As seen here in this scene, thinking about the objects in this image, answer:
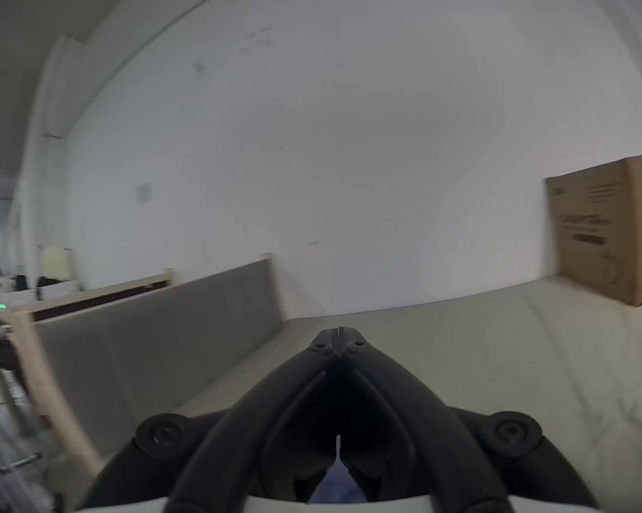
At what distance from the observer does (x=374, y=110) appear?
1.109 metres

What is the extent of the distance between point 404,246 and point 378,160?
1.441ft

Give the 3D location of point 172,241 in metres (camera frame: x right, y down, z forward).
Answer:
(-1.079, -0.084, 1.645)

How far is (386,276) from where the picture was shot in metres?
1.226

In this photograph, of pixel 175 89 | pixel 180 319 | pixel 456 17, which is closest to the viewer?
pixel 180 319

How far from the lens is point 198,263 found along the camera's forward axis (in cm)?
159.0

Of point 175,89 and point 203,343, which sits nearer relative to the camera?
point 203,343

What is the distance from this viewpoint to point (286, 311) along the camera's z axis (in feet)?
4.696

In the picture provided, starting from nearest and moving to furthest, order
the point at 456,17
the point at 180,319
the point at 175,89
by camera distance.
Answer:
the point at 180,319 → the point at 456,17 → the point at 175,89

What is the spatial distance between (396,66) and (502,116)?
61.4cm

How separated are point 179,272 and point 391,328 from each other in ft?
4.864

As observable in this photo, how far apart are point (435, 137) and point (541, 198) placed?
63.9 cm

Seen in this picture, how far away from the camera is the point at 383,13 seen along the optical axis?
971 millimetres

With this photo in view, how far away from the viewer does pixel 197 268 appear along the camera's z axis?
62.82 inches

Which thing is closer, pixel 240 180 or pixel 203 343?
pixel 203 343

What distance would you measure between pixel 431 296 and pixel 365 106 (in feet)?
3.354

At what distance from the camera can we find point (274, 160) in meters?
1.313

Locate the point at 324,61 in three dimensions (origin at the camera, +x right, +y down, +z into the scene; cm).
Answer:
(0.4, -109.1, 113.4)

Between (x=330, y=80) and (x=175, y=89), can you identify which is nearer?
(x=330, y=80)

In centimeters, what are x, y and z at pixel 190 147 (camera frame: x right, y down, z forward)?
(-91.3, -72.1, 148.7)

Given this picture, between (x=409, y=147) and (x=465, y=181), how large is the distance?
32.1 centimetres

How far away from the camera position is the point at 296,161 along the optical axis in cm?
127.7

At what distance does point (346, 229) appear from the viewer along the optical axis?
4.109 ft
